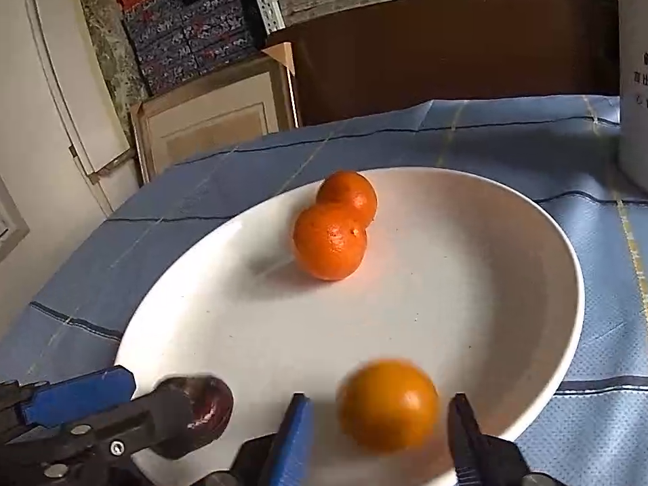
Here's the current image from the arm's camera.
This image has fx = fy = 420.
The real width of the tangerine @ [328, 234] is roughly 44 millimetres.
Along the camera's viewing axis, the tangerine @ [328, 234] is 238 millimetres out.
The distance from the camera to the yellow fruit @ [388, 405] is 146 millimetres.
The estimated distance from the yellow fruit @ [388, 405] to the tangerine @ [328, 234] is 123 millimetres.
